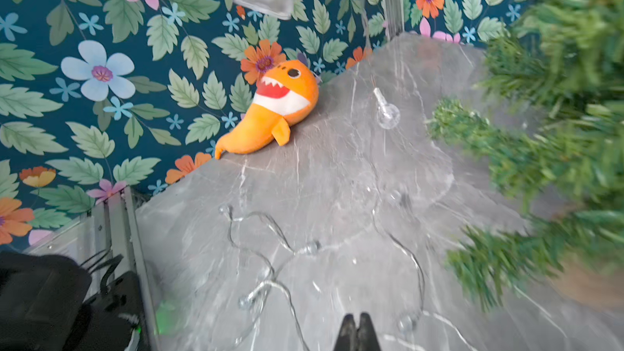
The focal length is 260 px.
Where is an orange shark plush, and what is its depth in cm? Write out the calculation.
Location: (286, 94)
Edges: (241, 153), (307, 67)
Apparent size = √((307 − 241)² + (153 − 67)²) = 108 px
True size ≈ 19.2 cm
Depth = focal length × true size ÷ apparent size = 260 × 19.2 ÷ 108 = 46.2 cm
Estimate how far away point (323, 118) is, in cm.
53.1
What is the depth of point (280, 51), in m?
0.597
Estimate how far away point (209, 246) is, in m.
0.388
